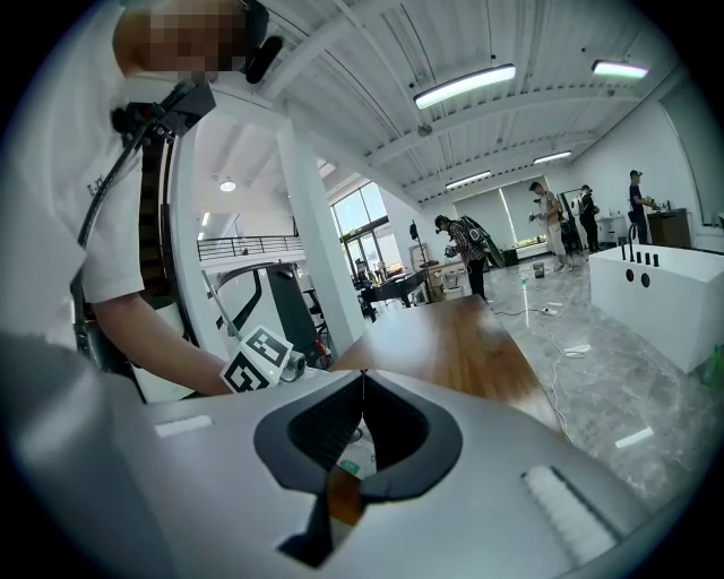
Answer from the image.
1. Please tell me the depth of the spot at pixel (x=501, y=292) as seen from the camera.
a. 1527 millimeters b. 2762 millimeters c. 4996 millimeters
b
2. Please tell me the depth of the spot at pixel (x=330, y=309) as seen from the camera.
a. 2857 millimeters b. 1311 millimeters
b
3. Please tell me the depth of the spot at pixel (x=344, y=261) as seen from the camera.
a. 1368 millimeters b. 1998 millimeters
a
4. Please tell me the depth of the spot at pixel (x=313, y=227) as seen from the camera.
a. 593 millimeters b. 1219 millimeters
b
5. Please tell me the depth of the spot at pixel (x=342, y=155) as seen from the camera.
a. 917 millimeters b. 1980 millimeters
b
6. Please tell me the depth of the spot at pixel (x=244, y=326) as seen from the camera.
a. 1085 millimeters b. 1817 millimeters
a
